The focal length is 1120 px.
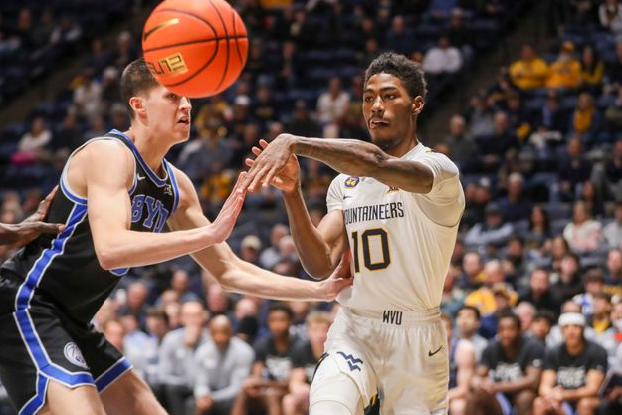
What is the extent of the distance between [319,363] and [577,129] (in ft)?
30.7

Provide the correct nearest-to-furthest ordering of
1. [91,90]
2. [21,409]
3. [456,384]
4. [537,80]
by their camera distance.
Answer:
[21,409] < [456,384] < [537,80] < [91,90]

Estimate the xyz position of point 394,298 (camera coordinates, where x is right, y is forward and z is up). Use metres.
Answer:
(0.37, 4.98, -0.40)

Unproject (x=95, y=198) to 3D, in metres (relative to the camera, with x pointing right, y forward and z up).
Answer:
(-0.92, 4.83, 0.04)

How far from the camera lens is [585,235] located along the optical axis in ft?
38.3

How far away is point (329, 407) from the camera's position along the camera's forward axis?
465cm

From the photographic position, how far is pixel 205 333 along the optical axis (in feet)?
35.7

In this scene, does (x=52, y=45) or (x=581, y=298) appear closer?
(x=581, y=298)

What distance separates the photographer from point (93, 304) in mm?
5181

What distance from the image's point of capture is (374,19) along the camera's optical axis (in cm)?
1717

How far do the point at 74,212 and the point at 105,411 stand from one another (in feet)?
3.07

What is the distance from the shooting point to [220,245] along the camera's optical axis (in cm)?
559

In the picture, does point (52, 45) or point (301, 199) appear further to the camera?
point (52, 45)

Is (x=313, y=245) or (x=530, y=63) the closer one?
(x=313, y=245)

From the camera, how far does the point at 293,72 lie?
17068 mm

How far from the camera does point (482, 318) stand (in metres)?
10.5

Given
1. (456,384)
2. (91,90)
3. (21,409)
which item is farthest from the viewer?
(91,90)

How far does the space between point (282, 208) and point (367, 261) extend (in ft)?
31.3

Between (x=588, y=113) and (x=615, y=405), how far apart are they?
17.9 feet

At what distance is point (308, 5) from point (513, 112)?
5043mm

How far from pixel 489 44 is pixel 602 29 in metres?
1.83

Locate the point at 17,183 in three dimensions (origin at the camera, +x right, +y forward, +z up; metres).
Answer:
(-4.40, 16.99, 0.36)

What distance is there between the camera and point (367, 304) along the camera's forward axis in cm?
502
